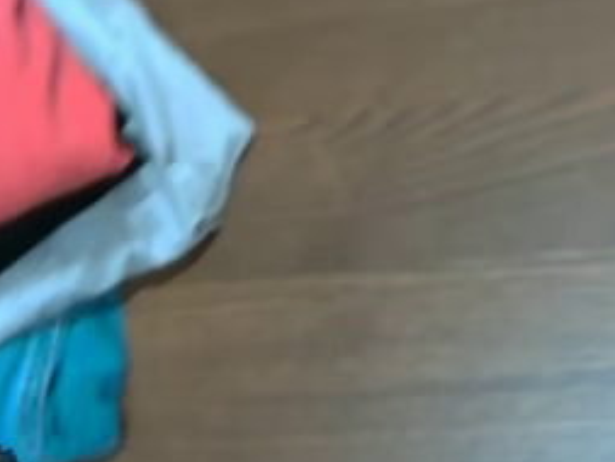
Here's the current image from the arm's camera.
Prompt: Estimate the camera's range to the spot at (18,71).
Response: Somewhere near 386 millimeters.

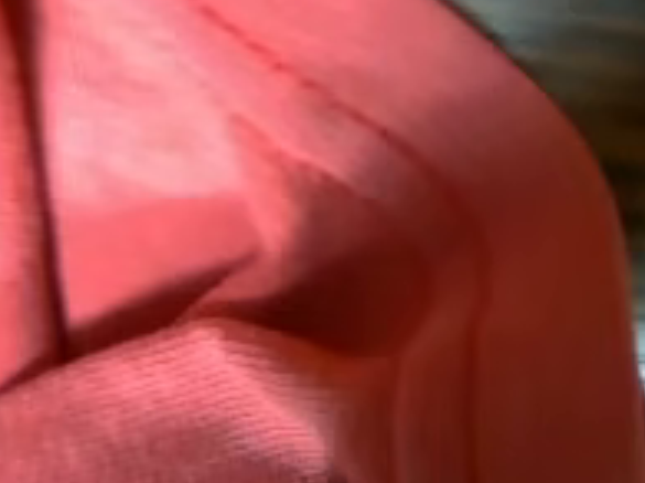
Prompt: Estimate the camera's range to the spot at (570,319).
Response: Somewhere near 95 millimeters.

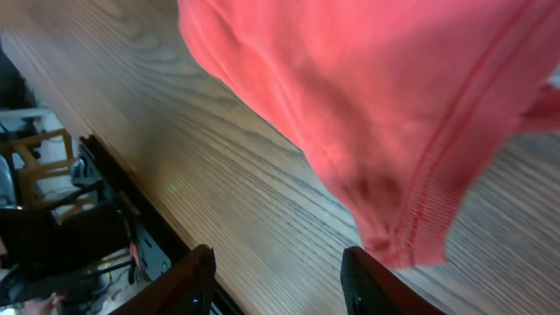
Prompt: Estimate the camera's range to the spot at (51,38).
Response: Somewhere near 437 millimeters.

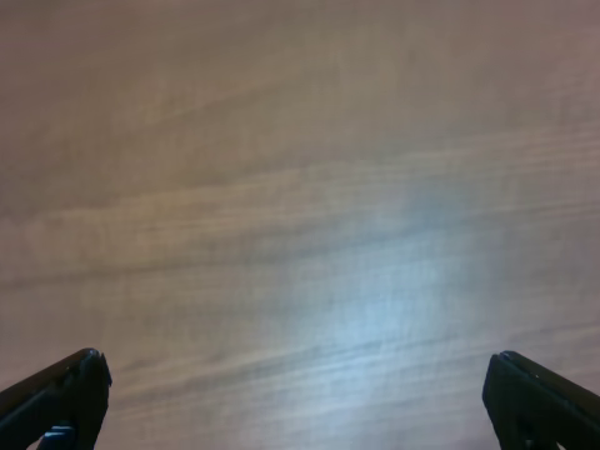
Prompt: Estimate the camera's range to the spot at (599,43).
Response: Somewhere near 360 millimeters.

